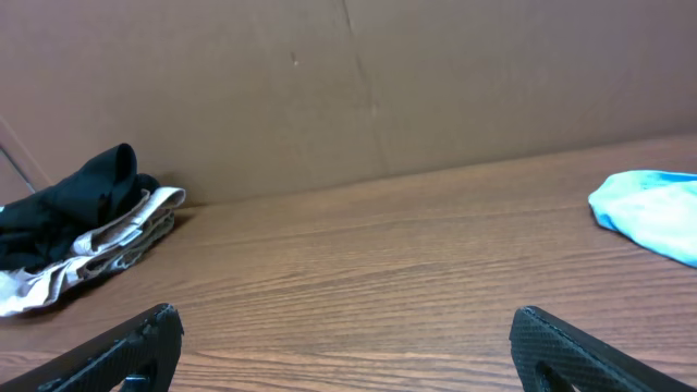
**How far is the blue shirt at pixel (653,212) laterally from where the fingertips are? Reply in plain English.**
My estimate is 310mm right.

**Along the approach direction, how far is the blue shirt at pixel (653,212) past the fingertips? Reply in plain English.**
244mm ahead.

